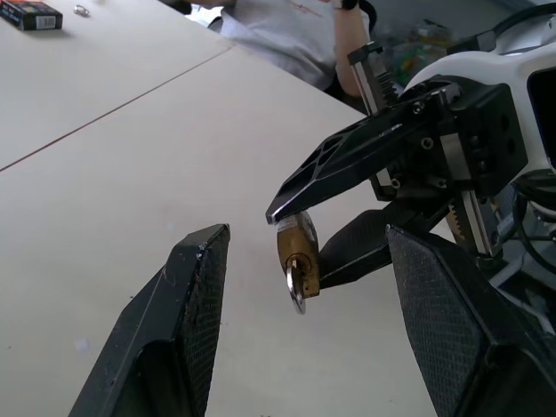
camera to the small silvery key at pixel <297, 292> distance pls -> Around 11.2 centimetres.
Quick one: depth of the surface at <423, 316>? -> Around 7.8 centimetres.
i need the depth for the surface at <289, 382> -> Around 18.7 centimetres.
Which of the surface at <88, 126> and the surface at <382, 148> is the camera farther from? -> The surface at <88, 126>.
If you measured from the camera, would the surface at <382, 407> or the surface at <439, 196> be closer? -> The surface at <439, 196>.
